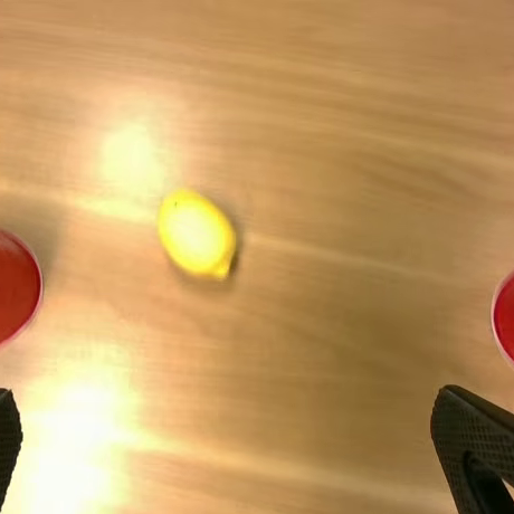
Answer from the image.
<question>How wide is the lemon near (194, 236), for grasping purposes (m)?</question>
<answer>0.065 m.</answer>
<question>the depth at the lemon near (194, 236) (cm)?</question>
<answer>29.6 cm.</answer>
